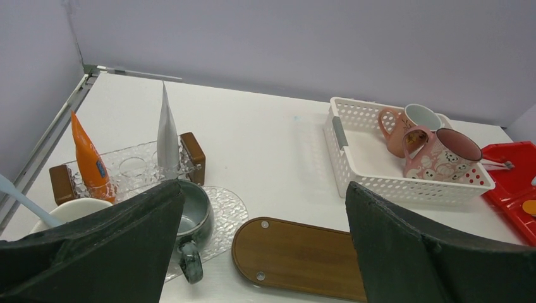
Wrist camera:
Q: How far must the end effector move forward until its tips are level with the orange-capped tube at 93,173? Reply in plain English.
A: Around 112 millimeters to go.
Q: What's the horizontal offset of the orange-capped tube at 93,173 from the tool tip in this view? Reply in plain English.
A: From here, 218 millimeters to the left.
